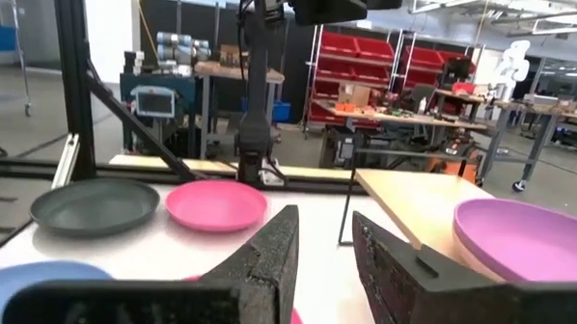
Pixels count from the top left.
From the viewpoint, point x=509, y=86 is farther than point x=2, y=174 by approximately 7.1 feet.
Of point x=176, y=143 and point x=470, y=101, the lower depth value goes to point x=176, y=143.
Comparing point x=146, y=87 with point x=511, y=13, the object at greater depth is point x=511, y=13.
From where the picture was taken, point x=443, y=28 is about 14.7 feet away.
